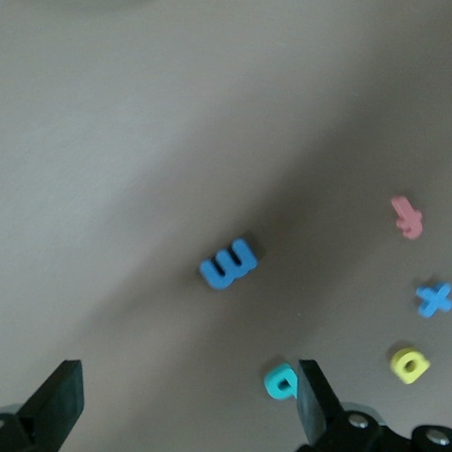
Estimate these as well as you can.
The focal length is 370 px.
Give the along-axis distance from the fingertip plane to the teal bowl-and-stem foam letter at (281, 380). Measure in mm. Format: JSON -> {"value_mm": 112}
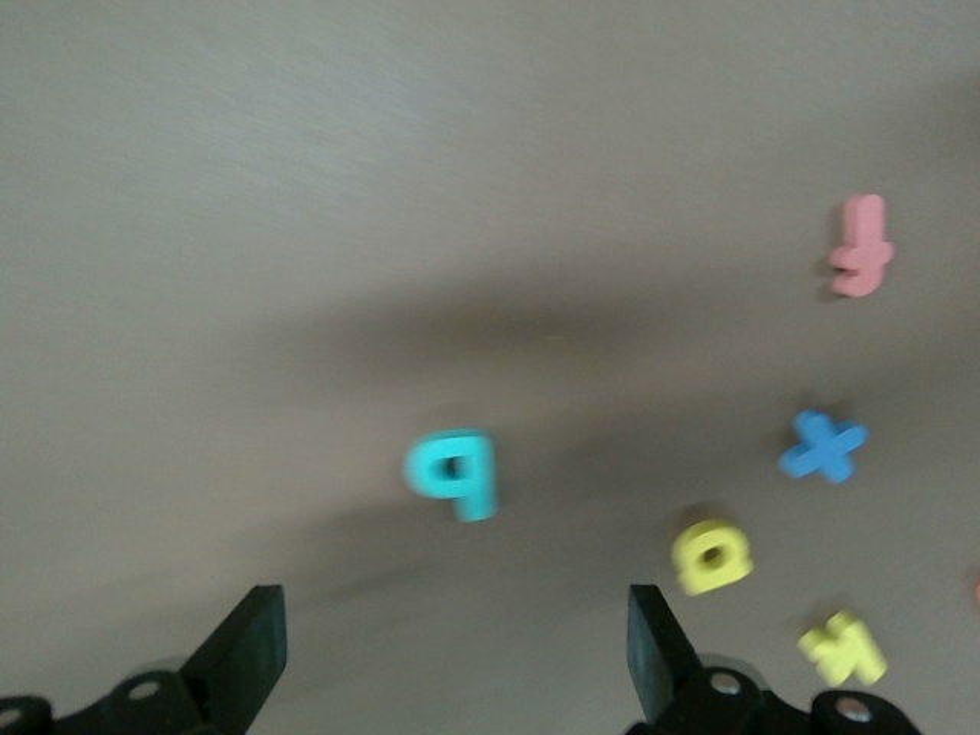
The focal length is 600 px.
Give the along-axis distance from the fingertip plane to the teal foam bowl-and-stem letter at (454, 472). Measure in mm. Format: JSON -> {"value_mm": 43}
